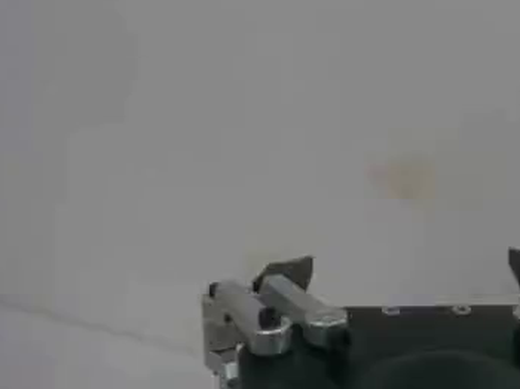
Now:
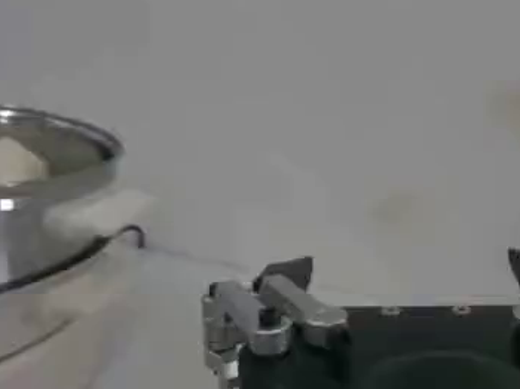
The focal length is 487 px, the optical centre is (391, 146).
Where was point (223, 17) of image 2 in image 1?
[98, 52]
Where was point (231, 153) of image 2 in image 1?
[87, 196]
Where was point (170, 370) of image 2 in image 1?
out of view
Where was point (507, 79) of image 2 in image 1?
[384, 149]
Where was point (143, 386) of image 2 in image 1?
out of view
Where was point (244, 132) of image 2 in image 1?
[105, 175]
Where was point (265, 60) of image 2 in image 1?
[139, 102]
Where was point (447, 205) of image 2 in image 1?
[315, 267]
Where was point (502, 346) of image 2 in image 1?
on the gripper
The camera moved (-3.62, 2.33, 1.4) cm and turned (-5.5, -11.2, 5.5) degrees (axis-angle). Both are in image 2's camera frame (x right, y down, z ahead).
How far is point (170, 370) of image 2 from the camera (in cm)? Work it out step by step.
Match in image 1: out of view, so can't triangulate
Depth: about 48.2 cm
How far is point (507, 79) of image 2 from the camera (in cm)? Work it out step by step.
Match in image 1: (384, 149)
Lens distortion: small
Without the rotation = (384, 149) rotated by (5.5, 11.2, -5.5) degrees = (478, 98)
Shift in x = 478 - 507 = -29 px
Pixels from centre = 478 - 391 = 87 px
Depth = (focal length * move right - pixels from centre * move ahead) / shift = (487 * (-3.62) - 87 * 1.4) / (-29) = (-1762.94 - 121.8) / (-29) = -1884.74 / (-29) = 65.0 cm
